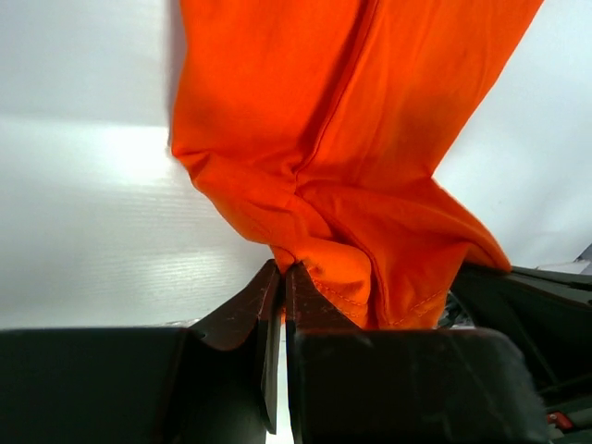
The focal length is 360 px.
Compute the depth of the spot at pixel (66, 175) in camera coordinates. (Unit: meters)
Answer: about 0.157 m
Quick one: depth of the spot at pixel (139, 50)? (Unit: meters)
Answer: about 0.140 m
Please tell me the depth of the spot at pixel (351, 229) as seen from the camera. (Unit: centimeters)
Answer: about 19.5 cm
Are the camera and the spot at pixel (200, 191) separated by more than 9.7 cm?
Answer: yes
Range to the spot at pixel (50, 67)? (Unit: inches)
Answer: about 5.1 in
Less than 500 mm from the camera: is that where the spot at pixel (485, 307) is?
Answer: yes
